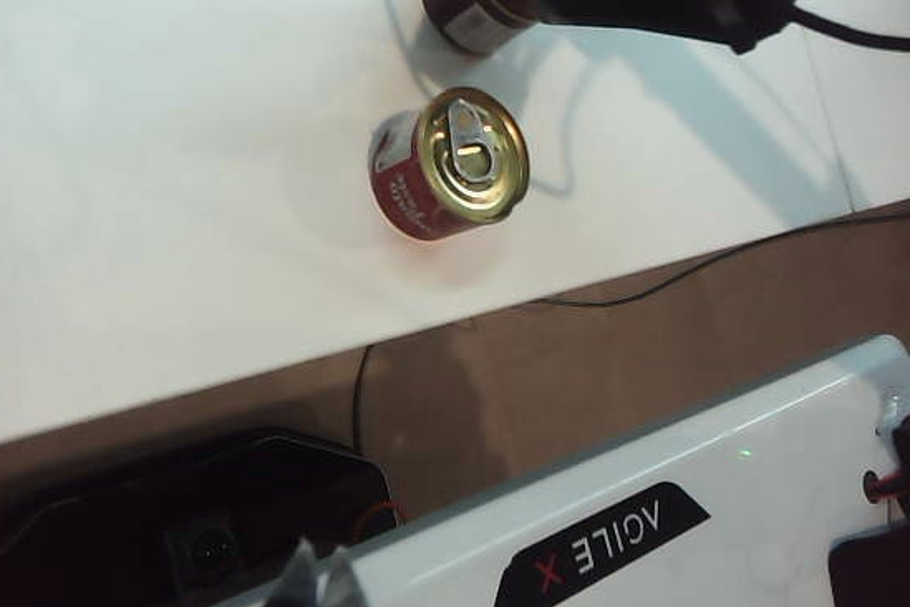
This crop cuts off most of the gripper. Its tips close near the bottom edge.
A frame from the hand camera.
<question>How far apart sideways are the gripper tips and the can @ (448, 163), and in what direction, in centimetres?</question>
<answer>Right: 2.8 cm.</answer>
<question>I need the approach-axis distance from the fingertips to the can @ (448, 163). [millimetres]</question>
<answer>206 mm.</answer>
